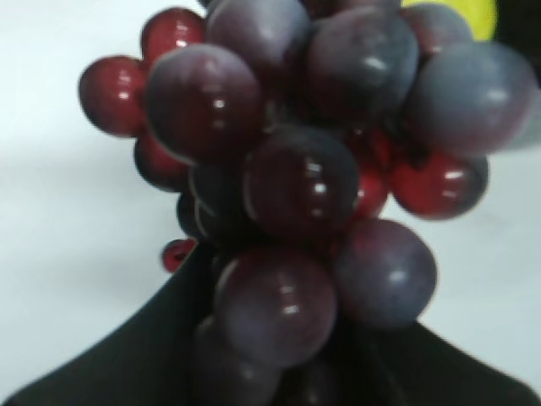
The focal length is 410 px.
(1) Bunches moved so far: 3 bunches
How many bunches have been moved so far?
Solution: So far, 3 bunches have been moved.
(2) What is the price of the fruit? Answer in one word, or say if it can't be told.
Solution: Unknown
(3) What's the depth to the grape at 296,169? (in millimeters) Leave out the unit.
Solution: 72
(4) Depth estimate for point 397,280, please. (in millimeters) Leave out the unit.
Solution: 73
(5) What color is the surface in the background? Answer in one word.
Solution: White
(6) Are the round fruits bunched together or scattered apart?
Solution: They are bunched together in a cluster.
